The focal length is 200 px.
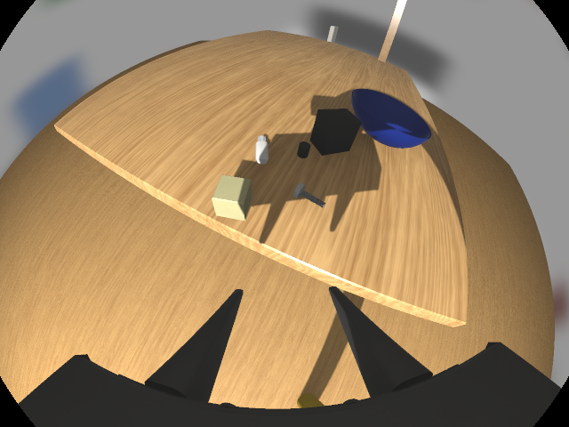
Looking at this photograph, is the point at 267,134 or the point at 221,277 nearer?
the point at 267,134

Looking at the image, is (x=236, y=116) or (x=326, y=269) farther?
(x=236, y=116)

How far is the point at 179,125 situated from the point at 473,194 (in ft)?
8.655

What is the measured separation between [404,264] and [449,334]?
1.236 m

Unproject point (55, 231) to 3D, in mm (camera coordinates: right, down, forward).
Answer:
(-1658, 132, 793)

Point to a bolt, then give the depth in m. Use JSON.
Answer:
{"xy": [307, 195], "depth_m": 0.244}

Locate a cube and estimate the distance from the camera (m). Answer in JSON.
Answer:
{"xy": [232, 197], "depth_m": 0.201}

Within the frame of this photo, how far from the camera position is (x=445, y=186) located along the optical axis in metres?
0.327

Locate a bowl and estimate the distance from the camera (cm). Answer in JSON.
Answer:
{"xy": [390, 116], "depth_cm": 39.7}

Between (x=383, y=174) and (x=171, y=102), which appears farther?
(x=171, y=102)

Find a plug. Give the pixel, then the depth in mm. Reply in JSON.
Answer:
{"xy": [261, 150], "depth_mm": 278}

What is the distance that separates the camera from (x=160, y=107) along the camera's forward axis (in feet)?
1.155

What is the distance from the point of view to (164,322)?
72.4 cm

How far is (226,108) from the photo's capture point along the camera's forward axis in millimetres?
358

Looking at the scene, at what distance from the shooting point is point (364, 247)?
228 millimetres

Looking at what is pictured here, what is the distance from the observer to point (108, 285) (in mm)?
745

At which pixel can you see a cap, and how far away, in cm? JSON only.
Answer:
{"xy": [303, 149], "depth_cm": 28.4}

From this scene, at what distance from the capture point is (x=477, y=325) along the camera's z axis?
82.0cm

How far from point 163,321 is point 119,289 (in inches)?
12.09

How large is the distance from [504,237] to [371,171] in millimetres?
2598

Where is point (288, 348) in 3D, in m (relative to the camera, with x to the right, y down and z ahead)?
(0.017, 0.584, 0.752)

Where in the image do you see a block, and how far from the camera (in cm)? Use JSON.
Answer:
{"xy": [334, 131], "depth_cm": 27.1}

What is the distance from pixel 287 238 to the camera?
0.223 metres
